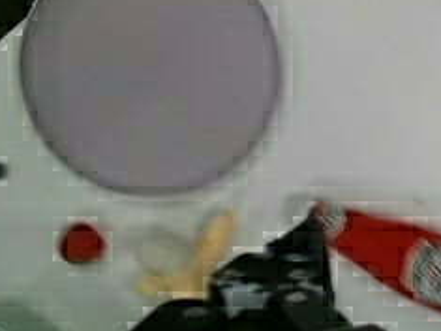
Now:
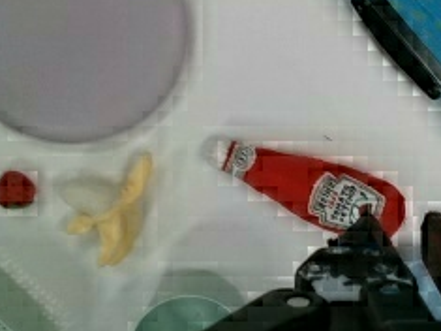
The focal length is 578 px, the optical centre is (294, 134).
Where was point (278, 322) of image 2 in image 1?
on the gripper
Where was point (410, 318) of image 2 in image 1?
on the gripper
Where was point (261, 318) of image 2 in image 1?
on the gripper
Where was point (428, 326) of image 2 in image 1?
on the gripper
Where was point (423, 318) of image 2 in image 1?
on the gripper
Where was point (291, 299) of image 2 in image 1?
on the gripper
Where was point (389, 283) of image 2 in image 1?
on the gripper
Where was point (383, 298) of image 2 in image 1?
on the gripper
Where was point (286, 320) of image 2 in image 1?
on the gripper
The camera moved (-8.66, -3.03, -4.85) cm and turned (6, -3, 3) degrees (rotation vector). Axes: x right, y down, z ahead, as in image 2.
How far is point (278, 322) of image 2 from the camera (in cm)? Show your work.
In image 1: it moves with the camera, so can't triangulate
Depth ≈ 9.8 cm
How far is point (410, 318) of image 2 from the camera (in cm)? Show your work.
In image 1: it moves with the camera, so can't triangulate
Depth ≈ 9.1 cm
